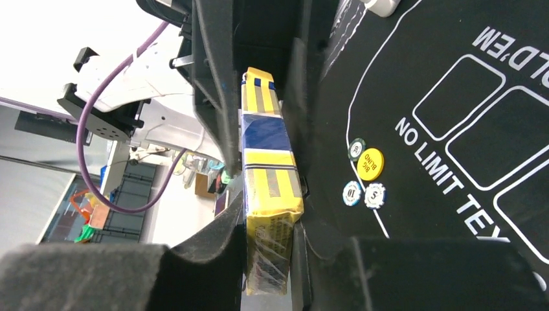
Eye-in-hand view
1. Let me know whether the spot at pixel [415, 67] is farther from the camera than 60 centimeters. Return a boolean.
False
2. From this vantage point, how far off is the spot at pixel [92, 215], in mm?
Approximately 2804 millimeters
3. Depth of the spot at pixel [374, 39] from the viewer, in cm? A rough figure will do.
Approximately 50 centimeters
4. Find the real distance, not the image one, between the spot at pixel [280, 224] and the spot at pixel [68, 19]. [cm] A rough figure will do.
Approximately 81 centimeters
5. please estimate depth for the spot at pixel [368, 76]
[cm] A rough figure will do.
Approximately 49 centimeters
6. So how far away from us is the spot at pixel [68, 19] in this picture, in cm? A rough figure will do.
Approximately 65 centimeters
